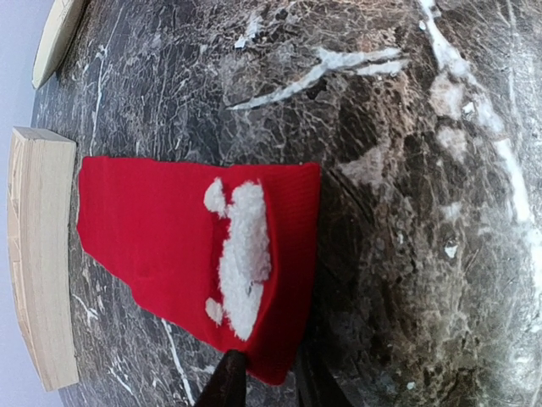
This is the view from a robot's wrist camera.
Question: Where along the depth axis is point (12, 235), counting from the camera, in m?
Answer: 0.300 m

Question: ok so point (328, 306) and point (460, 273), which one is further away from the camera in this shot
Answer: point (328, 306)

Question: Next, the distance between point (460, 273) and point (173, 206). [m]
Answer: 0.116 m

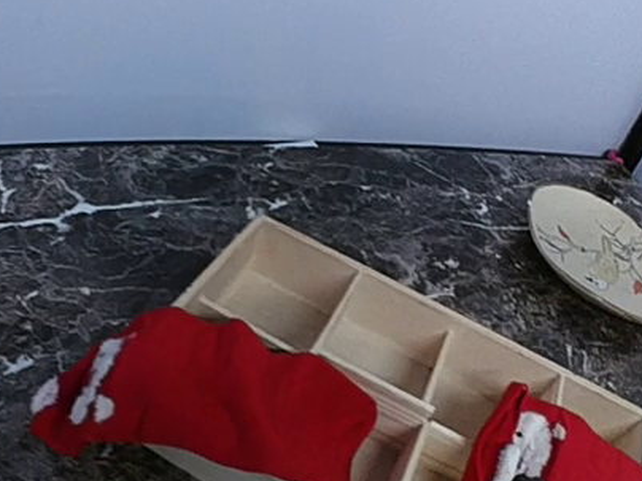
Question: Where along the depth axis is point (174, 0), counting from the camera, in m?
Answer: 0.425 m

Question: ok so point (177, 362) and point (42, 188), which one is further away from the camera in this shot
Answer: point (42, 188)

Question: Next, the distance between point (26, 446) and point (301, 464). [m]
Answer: 0.153 m

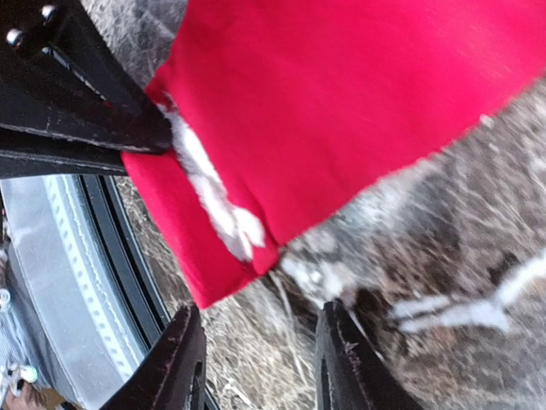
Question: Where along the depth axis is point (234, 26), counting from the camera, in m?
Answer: 0.081 m

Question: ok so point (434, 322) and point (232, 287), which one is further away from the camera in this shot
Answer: point (232, 287)

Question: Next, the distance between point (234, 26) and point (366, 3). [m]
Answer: 0.037 m

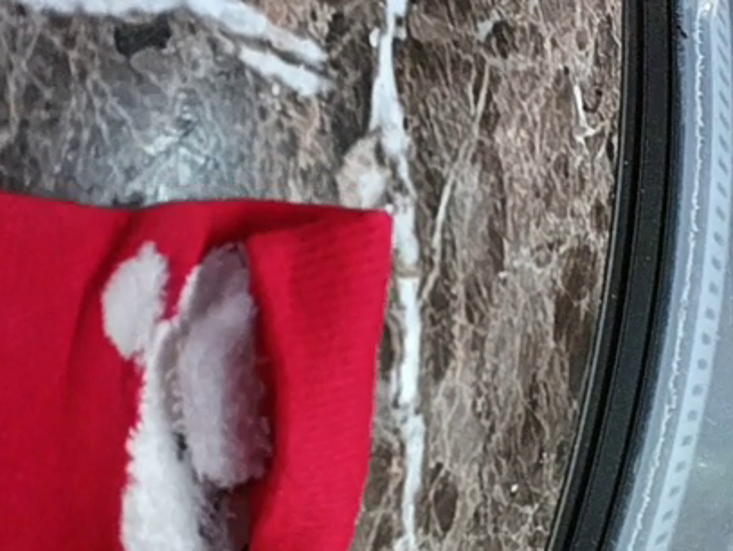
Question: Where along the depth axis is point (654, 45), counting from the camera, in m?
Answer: 0.195 m

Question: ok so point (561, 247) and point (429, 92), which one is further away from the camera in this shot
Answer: point (561, 247)

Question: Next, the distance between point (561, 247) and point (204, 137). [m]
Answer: 0.100 m

